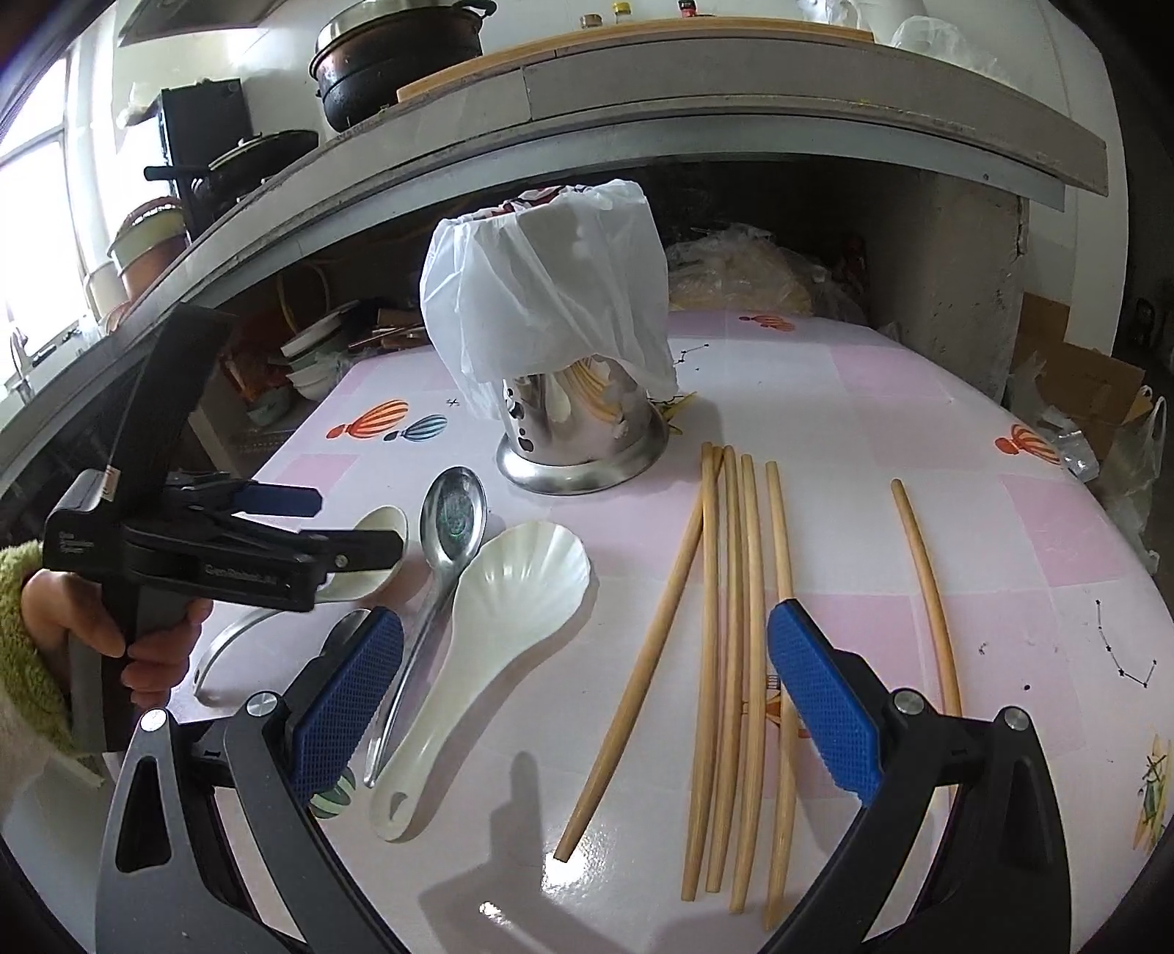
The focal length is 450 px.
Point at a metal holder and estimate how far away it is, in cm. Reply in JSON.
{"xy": [585, 428], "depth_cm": 26.4}
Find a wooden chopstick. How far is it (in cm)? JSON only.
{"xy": [621, 726], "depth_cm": 15.3}
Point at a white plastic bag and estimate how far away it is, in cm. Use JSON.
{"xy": [548, 279], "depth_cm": 19.9}
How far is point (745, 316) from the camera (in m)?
0.438
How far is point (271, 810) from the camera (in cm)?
4.0
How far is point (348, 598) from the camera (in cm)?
22.0
